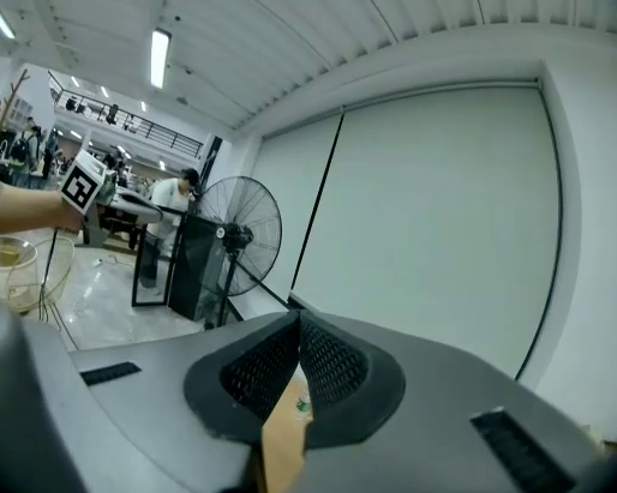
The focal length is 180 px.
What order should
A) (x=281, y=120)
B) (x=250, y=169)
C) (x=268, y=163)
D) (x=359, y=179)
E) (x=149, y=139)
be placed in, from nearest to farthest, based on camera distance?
(x=359, y=179), (x=281, y=120), (x=268, y=163), (x=250, y=169), (x=149, y=139)

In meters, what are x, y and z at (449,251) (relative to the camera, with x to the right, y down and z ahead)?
(0.793, 0.044, 0.885)

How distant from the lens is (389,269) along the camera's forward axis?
1121 millimetres

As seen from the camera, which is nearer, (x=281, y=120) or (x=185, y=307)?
(x=185, y=307)

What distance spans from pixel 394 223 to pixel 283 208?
1.227m

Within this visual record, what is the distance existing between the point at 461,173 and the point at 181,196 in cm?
250.5

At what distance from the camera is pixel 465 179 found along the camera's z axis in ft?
2.746

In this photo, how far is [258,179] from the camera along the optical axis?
8.269ft

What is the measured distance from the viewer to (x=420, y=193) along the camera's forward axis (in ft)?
3.370

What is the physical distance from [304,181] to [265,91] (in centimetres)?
149.7

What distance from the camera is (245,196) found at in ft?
3.542

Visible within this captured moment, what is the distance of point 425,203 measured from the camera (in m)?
1.002

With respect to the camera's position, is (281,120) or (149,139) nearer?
(281,120)

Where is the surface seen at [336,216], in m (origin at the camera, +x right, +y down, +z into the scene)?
(0.233, -0.245, 1.469)

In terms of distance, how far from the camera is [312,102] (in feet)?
5.318

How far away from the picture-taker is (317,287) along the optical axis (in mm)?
1502

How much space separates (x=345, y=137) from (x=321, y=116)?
0.549 metres
